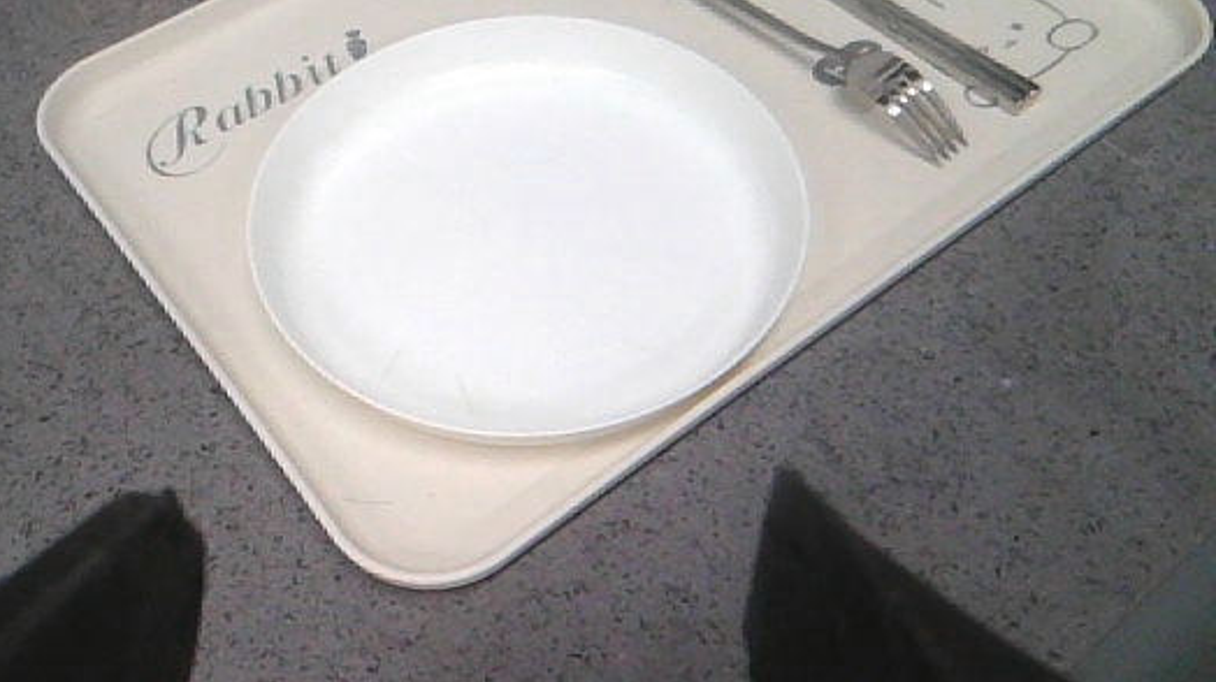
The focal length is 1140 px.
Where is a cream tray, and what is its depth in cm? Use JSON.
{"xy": [161, 124], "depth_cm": 43.6}
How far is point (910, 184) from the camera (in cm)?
39.4
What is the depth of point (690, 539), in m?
0.323
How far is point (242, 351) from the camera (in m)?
0.368
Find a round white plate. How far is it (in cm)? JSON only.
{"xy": [527, 228], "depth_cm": 39.0}
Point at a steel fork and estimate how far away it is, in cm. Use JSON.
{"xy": [862, 68], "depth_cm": 42.6}
